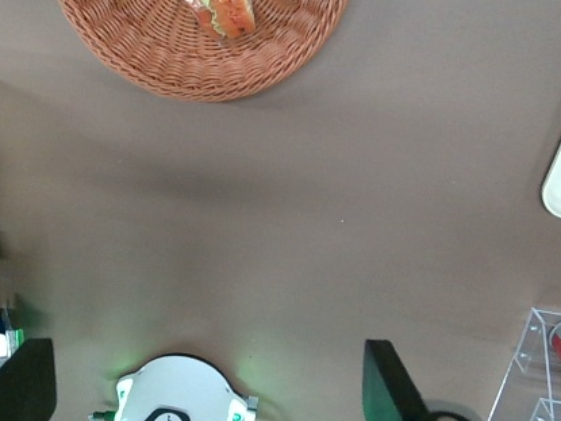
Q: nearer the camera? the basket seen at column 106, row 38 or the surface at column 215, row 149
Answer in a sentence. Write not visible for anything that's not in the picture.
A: The basket seen at column 106, row 38 is closest.
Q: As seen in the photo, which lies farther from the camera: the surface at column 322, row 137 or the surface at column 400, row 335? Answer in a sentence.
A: The surface at column 400, row 335 lies farther out.
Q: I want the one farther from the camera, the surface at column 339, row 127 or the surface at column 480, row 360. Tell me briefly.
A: The surface at column 480, row 360.
